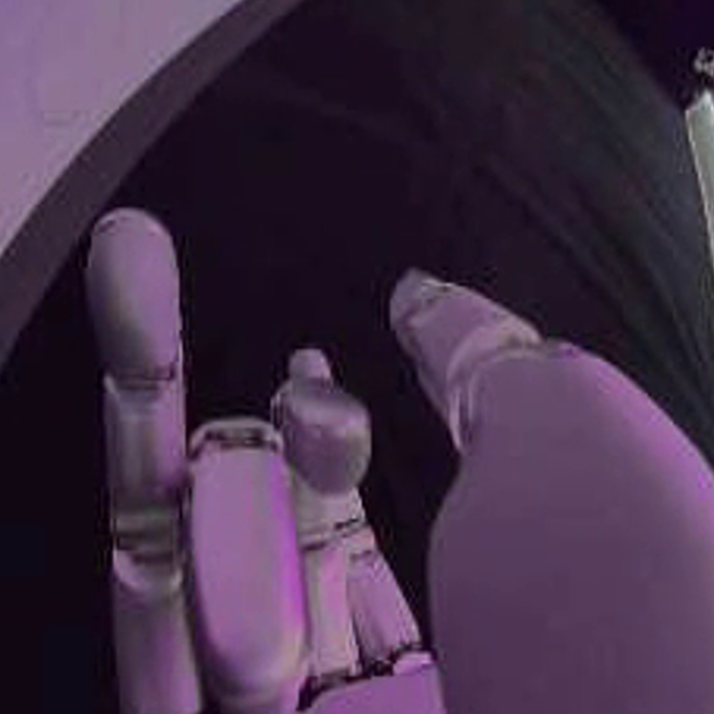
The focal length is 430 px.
Is the surface at (614, 193) located more distant from the camera compared to the surface at (699, 168)? Format: JSON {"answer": false}
distance from the surface at (284, 240) to the surface at (599, 190) (feet)? Format: JSON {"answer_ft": 3.7}
What depth does the camera see the surface at (184, 23) at (feet)? Format: JSON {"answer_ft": 0.8}
What's the camera's distance to the surface at (599, 190) (feet)? Format: JSON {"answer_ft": 4.2}
Would you say the surface at (284, 240) is behind the surface at (177, 77), depth-wise, from the camera's view? Format: JSON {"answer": true}
Could you estimate how far the surface at (658, 174) is from the camera (feet)? Format: JSON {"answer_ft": 5.4}
